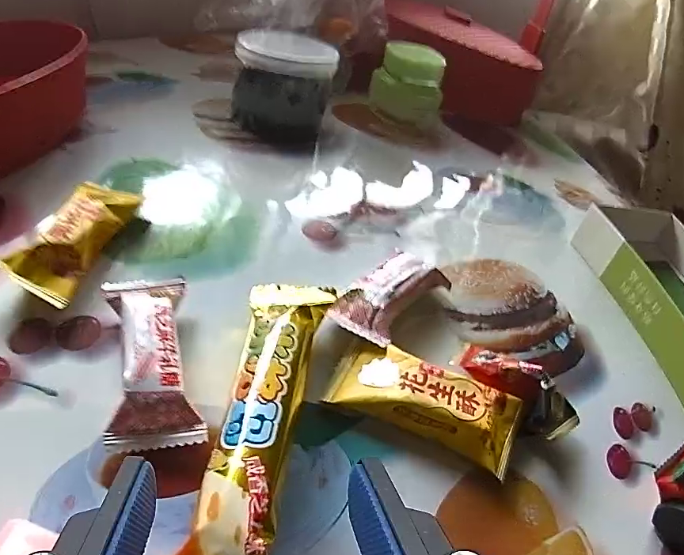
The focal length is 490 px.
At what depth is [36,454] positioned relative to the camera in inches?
5.22

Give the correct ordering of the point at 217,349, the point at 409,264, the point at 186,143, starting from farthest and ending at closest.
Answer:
1. the point at 186,143
2. the point at 409,264
3. the point at 217,349

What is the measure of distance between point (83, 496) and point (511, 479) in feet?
0.54

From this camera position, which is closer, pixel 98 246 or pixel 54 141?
pixel 98 246

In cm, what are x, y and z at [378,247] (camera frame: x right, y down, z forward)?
(2.0, -1.6, 26.3)

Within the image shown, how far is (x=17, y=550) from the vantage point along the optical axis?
0.291ft

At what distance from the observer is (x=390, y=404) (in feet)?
0.57

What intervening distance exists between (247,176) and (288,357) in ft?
0.49

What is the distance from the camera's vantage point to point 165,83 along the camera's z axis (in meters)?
0.36

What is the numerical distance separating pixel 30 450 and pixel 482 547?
0.551 feet

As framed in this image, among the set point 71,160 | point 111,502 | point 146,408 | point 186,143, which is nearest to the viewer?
point 111,502

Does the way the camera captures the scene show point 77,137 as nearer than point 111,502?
No

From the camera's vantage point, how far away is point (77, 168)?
0.25 meters

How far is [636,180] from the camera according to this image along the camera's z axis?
682 millimetres

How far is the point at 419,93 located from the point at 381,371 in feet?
0.90

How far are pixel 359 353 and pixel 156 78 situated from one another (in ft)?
1.01

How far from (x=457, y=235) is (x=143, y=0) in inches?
16.39

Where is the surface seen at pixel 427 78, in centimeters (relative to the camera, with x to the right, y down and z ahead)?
(7.5, -16.3, 37.3)

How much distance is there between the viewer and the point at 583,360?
249 mm

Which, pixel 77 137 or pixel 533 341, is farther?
pixel 77 137

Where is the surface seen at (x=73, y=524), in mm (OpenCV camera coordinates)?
(-52, 48, 76)

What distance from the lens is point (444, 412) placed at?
0.17 meters

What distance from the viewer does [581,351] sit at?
9.99 inches
